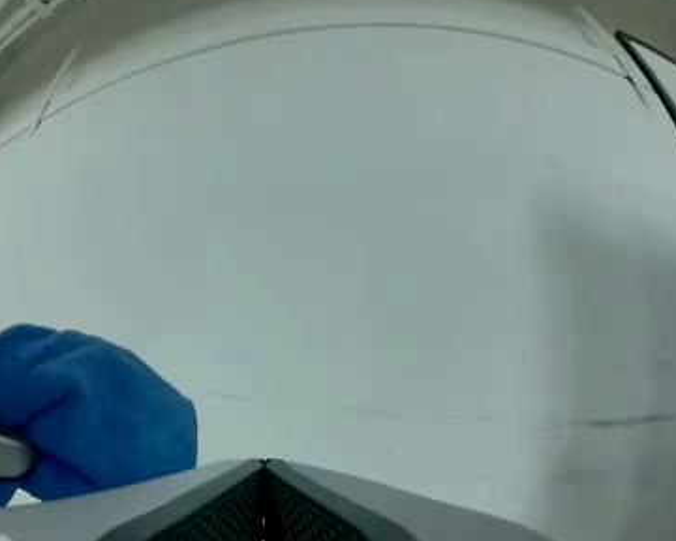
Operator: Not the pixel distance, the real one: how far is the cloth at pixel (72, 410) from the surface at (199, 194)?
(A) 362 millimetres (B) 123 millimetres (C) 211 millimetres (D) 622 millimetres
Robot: D
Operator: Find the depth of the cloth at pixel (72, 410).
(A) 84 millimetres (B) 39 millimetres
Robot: A
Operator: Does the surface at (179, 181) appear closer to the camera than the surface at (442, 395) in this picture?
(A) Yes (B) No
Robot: B
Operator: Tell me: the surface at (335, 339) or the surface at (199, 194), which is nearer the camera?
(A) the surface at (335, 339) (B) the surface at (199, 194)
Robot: A
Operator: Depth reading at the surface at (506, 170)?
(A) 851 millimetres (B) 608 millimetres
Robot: B
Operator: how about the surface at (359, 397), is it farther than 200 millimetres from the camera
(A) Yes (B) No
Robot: A
